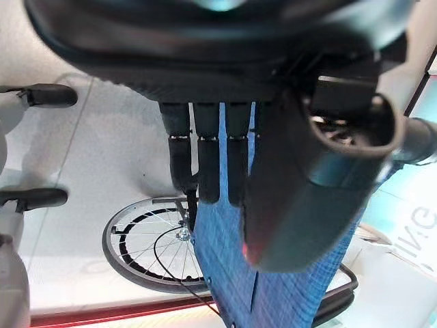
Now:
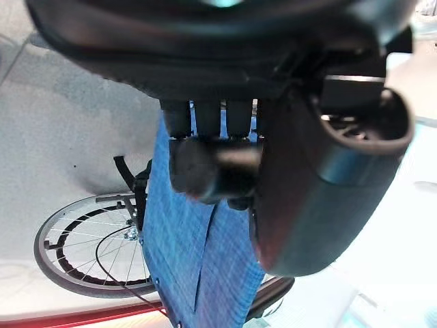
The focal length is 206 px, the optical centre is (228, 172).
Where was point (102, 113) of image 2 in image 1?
[159, 128]
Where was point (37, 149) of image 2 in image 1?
[114, 164]
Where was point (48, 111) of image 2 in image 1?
[118, 130]
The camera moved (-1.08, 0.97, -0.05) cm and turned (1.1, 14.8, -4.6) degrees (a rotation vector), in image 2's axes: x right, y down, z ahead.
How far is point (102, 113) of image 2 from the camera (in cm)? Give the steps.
Same point in image 1: (159, 128)
Lens distortion: small
Without the rotation = (159, 128) rotated by (-1.1, -14.8, 4.6) degrees = (98, 118)
Parallax in y = 118 - 113 = 5 px, too small to triangulate
Depth by eye ≈ 63.7 cm
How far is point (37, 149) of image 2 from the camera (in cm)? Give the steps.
Same point in image 1: (114, 164)
Lens distortion: small
Without the rotation = (114, 164) rotated by (-1.1, -14.8, 4.6) degrees = (32, 153)
Parallax in x = 32 - 37 = -5 px, too small to triangulate
Depth by eye ≈ 58.8 cm
